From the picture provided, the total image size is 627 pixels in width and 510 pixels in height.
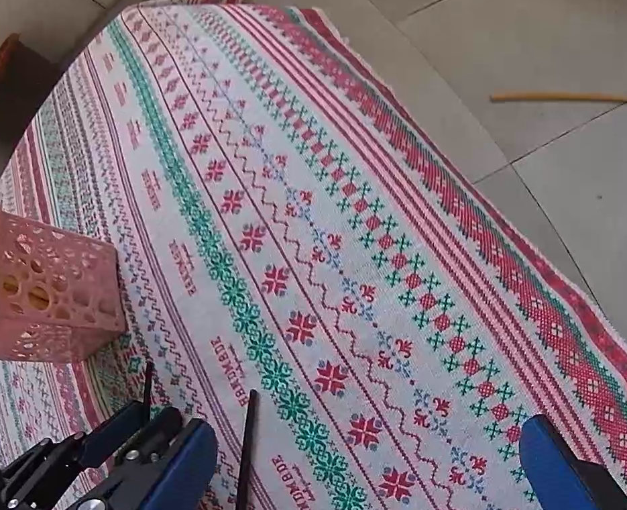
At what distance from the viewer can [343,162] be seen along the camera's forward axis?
8.36 inches

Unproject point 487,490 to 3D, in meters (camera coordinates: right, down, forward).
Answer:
(0.072, 0.098, 0.143)

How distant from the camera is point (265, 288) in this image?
0.708 feet

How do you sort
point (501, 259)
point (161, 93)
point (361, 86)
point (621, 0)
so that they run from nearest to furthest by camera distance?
point (501, 259) → point (361, 86) → point (161, 93) → point (621, 0)

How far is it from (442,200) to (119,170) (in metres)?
0.255

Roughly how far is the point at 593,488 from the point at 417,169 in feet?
0.541

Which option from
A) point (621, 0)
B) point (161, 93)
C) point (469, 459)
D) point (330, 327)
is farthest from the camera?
point (621, 0)

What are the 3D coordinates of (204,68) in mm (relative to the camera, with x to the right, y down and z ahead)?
(-87, -147, 293)

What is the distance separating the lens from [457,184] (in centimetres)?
20.2

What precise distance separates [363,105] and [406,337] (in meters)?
0.131

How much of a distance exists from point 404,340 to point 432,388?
24mm

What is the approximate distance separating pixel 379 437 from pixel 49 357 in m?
0.234

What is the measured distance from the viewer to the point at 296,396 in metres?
0.194

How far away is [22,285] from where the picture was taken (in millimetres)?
198

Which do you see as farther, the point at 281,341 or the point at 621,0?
the point at 621,0

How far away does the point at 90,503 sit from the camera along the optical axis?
0.220 ft

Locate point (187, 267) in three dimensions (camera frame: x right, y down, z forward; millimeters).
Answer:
(-77, 6, 245)

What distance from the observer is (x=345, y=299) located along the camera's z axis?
7.62 inches

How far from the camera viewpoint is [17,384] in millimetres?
337

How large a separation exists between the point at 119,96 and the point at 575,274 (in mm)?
492

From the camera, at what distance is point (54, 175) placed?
0.369 metres

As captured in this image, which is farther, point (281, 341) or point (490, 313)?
point (281, 341)

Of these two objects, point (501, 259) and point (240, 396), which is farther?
point (240, 396)
